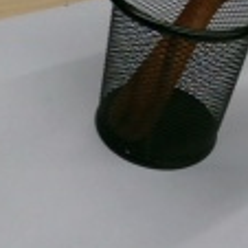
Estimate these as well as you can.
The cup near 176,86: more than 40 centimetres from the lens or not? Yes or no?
No
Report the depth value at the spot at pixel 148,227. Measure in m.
It's 0.264 metres away.
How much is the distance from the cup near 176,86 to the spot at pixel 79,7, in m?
Looks like 0.209 metres.
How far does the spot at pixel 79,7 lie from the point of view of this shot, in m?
Somewhere near 0.439 metres.
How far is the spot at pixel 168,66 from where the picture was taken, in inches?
Looks like 9.9 inches.
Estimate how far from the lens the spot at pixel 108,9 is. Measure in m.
0.440 metres from the camera.
